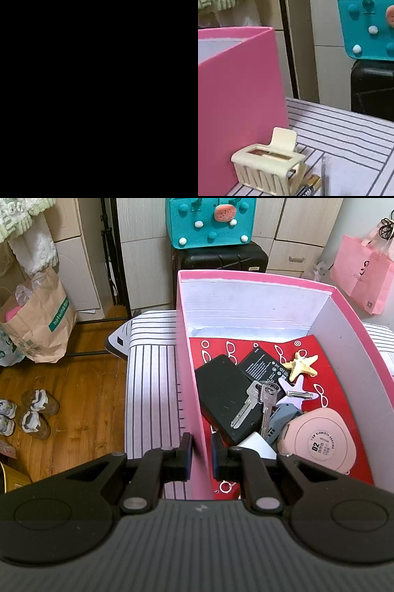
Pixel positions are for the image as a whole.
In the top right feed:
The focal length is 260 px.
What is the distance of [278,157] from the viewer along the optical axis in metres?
0.218

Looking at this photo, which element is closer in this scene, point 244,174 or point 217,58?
point 217,58

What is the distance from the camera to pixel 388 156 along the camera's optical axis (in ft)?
0.748

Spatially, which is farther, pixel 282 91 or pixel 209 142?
pixel 282 91

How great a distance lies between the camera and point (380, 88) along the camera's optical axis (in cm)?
75.2

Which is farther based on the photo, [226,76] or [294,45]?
[294,45]

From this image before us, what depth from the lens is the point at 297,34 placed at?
3.270 ft

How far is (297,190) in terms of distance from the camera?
0.202 meters

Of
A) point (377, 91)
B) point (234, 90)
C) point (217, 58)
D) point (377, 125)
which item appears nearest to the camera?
point (217, 58)

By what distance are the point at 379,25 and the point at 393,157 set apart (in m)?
0.582

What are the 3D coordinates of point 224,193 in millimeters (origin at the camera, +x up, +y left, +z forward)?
(-79, 62, 208)

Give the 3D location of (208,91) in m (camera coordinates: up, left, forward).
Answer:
(0.007, 0.061, 0.180)

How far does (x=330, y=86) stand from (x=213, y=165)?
3.060 ft

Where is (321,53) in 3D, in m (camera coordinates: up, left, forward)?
(0.180, -0.097, 1.047)

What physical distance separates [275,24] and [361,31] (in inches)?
22.53

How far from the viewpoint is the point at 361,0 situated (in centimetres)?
70.5

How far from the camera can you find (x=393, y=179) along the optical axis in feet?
0.663

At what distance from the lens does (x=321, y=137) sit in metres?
0.265

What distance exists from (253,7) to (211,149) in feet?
3.593

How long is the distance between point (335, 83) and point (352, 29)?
34.8 centimetres

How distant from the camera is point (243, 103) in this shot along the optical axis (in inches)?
8.41

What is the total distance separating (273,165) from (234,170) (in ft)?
0.145

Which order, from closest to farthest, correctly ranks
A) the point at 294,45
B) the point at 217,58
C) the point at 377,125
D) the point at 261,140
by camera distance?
the point at 217,58 < the point at 261,140 < the point at 377,125 < the point at 294,45
